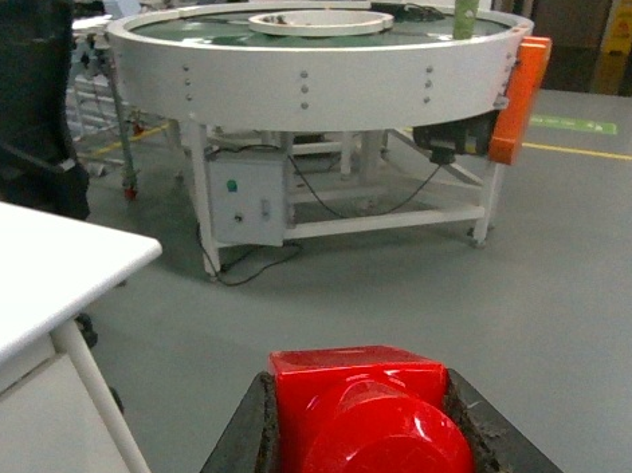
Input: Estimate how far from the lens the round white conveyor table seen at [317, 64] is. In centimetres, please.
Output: 161 centimeters
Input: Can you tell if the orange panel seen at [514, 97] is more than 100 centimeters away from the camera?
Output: yes
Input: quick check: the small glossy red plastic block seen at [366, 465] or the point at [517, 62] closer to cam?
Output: the small glossy red plastic block seen at [366, 465]
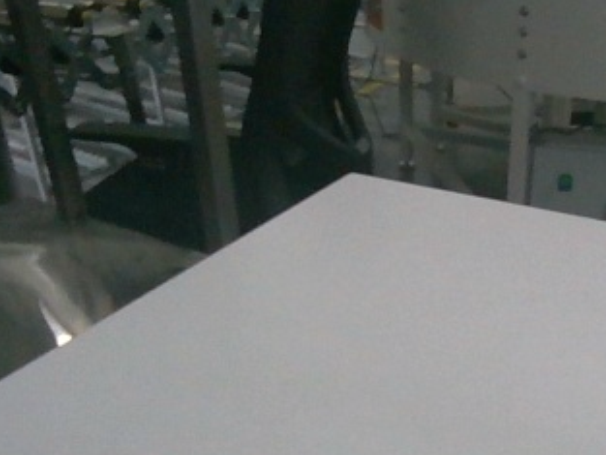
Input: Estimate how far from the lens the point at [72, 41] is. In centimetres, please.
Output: 179 centimeters
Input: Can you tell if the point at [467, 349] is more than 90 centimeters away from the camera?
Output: no
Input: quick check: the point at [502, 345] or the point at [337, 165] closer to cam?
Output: the point at [502, 345]
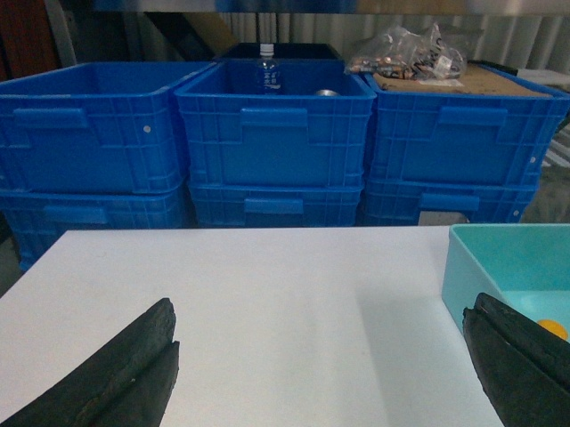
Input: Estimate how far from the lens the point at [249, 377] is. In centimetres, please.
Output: 36 centimeters
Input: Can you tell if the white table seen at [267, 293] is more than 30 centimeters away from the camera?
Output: yes
